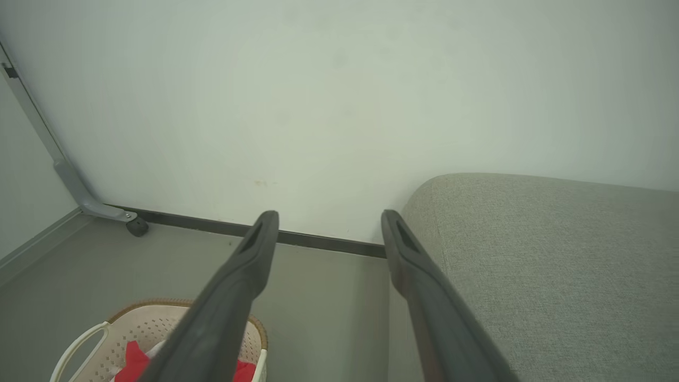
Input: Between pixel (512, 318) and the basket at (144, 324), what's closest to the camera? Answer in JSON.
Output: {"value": "pixel (512, 318)"}
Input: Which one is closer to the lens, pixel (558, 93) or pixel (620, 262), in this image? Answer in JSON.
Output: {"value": "pixel (620, 262)"}
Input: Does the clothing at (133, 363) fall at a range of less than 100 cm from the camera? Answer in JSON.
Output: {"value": true}
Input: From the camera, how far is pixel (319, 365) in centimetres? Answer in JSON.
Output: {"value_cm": 52.3}
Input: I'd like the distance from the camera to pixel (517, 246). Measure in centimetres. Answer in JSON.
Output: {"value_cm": 30.2}
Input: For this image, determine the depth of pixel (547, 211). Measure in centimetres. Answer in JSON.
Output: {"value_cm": 34.5}
